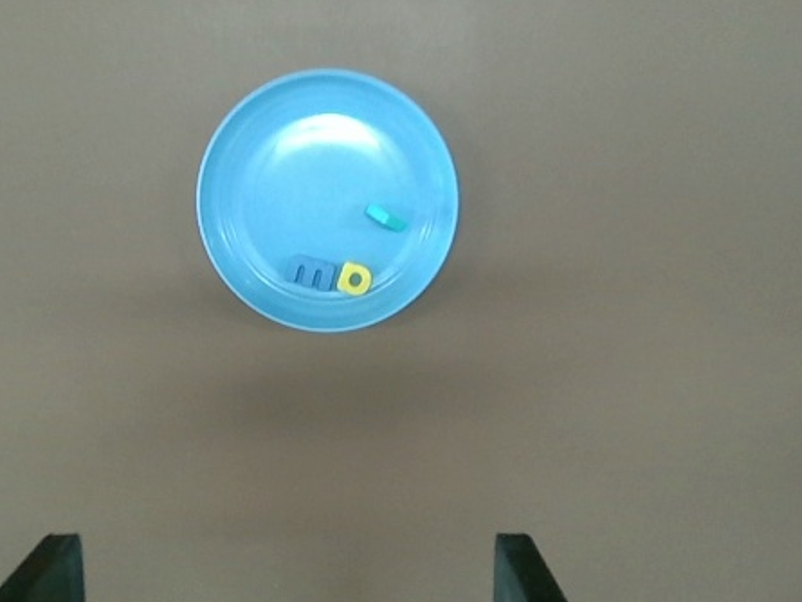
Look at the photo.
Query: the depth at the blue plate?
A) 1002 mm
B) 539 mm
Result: B) 539 mm
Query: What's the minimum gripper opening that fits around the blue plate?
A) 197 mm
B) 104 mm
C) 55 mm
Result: A) 197 mm
